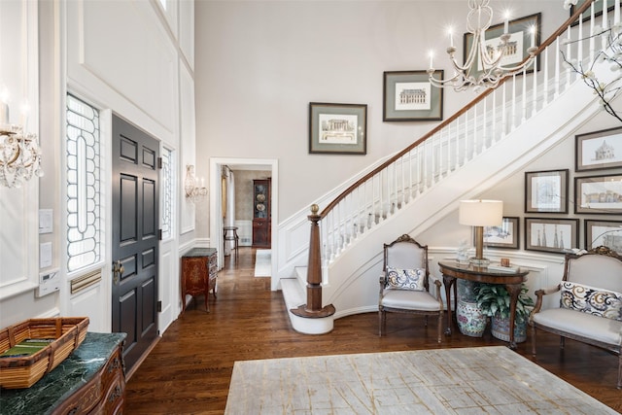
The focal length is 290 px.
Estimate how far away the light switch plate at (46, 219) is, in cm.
152.6
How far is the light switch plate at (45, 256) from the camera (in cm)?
153.3
